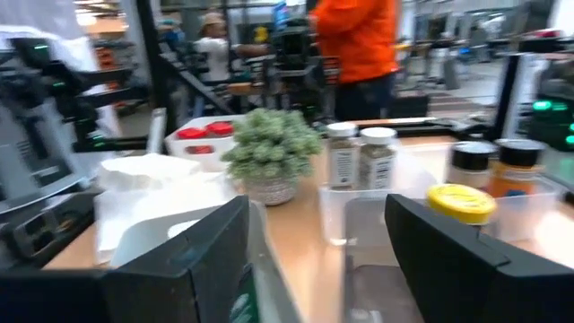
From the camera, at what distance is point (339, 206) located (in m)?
0.350

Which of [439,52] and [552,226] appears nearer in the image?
[552,226]

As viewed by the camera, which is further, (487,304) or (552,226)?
(552,226)

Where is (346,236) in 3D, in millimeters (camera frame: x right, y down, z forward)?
(70, 86, 335)

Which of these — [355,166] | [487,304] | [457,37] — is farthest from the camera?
[457,37]

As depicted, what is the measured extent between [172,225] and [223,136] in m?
0.302

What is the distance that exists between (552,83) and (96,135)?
4.795 m

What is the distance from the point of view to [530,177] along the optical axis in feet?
1.149

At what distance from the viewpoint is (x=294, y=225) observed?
0.393m

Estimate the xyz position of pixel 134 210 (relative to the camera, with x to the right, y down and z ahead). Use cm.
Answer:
(-20.1, 6.5, 38.7)

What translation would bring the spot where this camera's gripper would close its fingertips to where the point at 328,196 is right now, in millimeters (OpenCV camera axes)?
(41, 24, 241)

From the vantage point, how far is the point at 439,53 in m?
4.579

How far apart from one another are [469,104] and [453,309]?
15.226ft

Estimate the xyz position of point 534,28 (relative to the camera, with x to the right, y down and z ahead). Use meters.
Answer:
(3.368, -1.794, 3.909)

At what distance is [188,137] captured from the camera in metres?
0.602

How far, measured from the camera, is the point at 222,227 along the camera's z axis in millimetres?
80

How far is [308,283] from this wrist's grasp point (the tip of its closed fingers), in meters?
0.216

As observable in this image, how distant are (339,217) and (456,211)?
0.150 metres

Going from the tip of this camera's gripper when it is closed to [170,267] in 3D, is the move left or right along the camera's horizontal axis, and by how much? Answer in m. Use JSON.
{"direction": "left", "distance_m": 0.034}

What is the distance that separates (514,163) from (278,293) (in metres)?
0.316

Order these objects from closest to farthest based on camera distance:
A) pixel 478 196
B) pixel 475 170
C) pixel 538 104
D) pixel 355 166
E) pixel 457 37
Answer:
pixel 478 196 → pixel 475 170 → pixel 355 166 → pixel 538 104 → pixel 457 37

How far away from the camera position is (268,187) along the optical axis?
457 millimetres

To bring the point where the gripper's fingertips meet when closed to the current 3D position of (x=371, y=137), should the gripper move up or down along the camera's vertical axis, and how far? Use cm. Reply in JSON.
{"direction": "up", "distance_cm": 5.2}

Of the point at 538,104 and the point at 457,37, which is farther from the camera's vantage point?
the point at 457,37

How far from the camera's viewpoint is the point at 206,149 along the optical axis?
0.566m

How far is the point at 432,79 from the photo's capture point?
15.432 feet

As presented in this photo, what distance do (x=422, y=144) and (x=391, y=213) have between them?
710 millimetres
